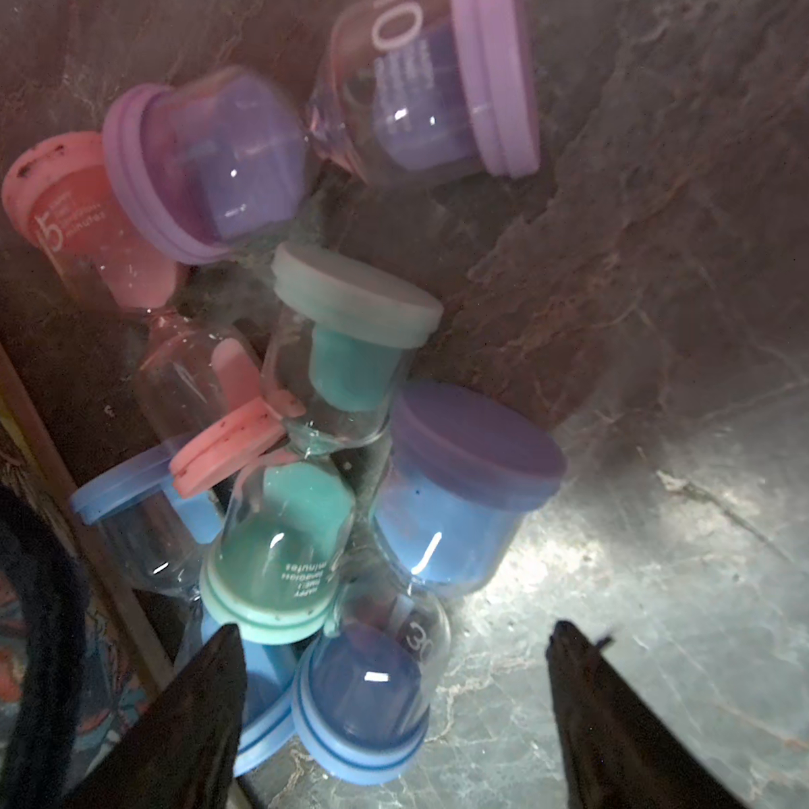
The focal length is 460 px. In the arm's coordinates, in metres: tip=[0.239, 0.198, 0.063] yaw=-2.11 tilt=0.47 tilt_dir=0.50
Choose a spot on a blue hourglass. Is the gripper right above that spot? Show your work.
Blue hourglass: at (366, 693)
Where the gripper would land: (426, 595)
Offset right in the image ≈ -0.018 m
Offset up in the image ≈ -0.035 m
Image right, in the arm's axes = (cos(yaw), sin(yaw)) = (cos(-2.11), sin(-2.11)) = (-0.513, -0.858)
Image up, in the arm's axes = (-sin(yaw), cos(yaw)) = (0.858, -0.513)
Move = offset right × image right + offset up × image up = -0.018 × (-0.513, -0.858) + (-0.035) × (0.858, -0.513) = (-0.021, 0.033) m
Target = tip + move = (0.239, 0.198) + (-0.021, 0.033) = (0.218, 0.231) m
Length of the move = √((-0.021)² + 0.033²) = 0.039 m
Lined up (within 0.02 m)? 0.039 ≥ 0.02, so no
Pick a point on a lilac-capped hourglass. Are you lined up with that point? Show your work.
Lilac-capped hourglass: at (457, 505)
Where the gripper would land: (426, 595)
Offset right in the image ≈ 0.008 m
Offset up in the image ≈ 0.027 m
Image right, in the arm's axes = (cos(yaw), sin(yaw)) = (cos(-2.11), sin(-2.11)) = (-0.513, -0.858)
Image up, in the arm's axes = (-sin(yaw), cos(yaw)) = (0.858, -0.513)
Move = offset right × image right + offset up × image up = 0.008 × (-0.513, -0.858) + 0.027 × (0.858, -0.513) = (0.019, -0.021) m
Target = tip + move = (0.239, 0.198) + (0.019, -0.021) = (0.258, 0.177) m
Length of the move = √(0.019² + (-0.021)²) = 0.028 m
Lined up (within 0.02 m)? 0.028 ≥ 0.02, so no
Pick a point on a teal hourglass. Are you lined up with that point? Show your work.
Teal hourglass: at (284, 561)
Where the gripper would land: (426, 595)
Offset right in the image ≈ -0.044 m
Offset up in the image ≈ -0.002 m
Image right, in the arm's axes = (cos(yaw), sin(yaw)) = (cos(-2.11), sin(-2.11)) = (-0.513, -0.858)
Image up, in the arm's axes = (-sin(yaw), cos(yaw)) = (0.858, -0.513)
Move = offset right × image right + offset up × image up = -0.044 × (-0.513, -0.858) + (-0.002) × (0.858, -0.513) = (0.021, 0.039) m
Target = tip + move = (0.239, 0.198) + (0.021, 0.039) = (0.260, 0.237) m
Length of the move = √(0.021² + 0.039²) = 0.044 m
Lined up (within 0.02 m)? 0.044 ≥ 0.02, so no
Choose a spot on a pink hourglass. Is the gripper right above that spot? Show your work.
Pink hourglass: at (79, 225)
Where the gripper would land: (426, 595)
Offset right in the image ≈ -0.105 m
Offset up in the image ≈ 0.086 m
Image right, in the arm's axes = (cos(yaw), sin(yaw)) = (cos(-2.11), sin(-2.11)) = (-0.513, -0.858)
Image up, in the arm's axes = (-sin(yaw), cos(yaw)) = (0.858, -0.513)
Move = offset right × image right + offset up × image up = -0.105 × (-0.513, -0.858) + 0.086 × (0.858, -0.513) = (0.128, 0.046) m
Target = tip + move = (0.239, 0.198) + (0.128, 0.046) = (0.367, 0.244) m
Length of the move = √(0.128² + 0.046²) = 0.136 m
Lined up (within 0.02 m)? 0.136 ≥ 0.02, so no
